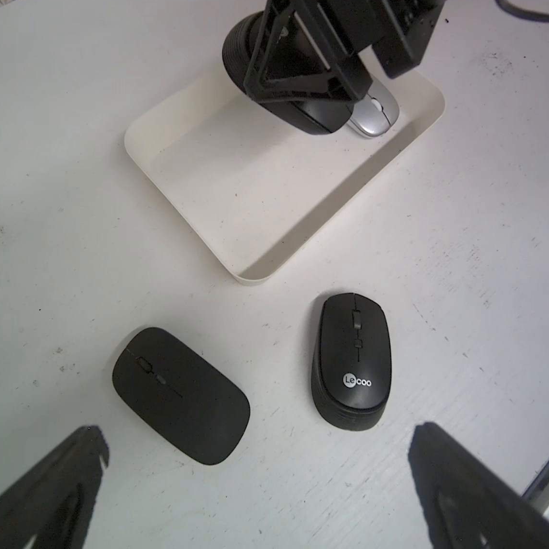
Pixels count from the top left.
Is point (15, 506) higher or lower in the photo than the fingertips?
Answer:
Lower
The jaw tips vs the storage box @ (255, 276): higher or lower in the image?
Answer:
Lower
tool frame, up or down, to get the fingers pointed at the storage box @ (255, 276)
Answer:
down
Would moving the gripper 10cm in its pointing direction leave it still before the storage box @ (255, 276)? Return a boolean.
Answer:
True
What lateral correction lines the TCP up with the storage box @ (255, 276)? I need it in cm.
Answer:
left by 0.5
